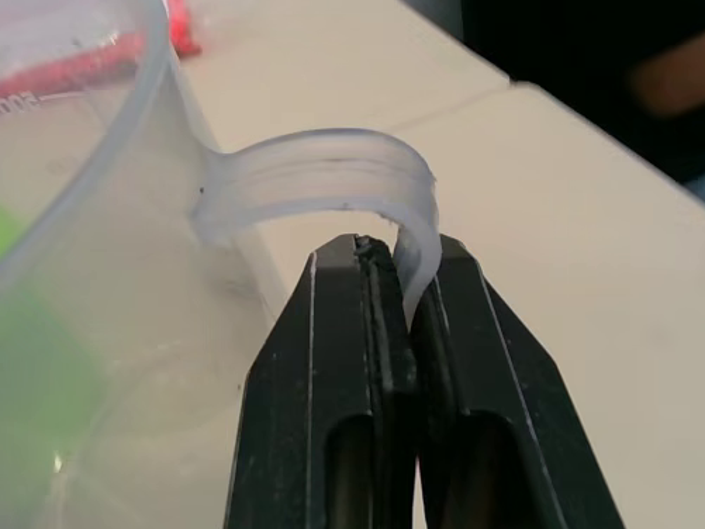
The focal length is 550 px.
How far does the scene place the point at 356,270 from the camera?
0.236ft

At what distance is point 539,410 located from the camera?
0.059 m

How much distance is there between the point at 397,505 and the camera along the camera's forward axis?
65 millimetres

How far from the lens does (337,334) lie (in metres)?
0.063

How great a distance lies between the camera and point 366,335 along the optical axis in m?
0.064

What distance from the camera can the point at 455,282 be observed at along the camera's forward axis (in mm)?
70

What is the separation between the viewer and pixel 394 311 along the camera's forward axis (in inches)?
2.63

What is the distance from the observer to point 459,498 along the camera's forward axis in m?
0.063

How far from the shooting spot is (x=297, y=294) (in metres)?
0.068
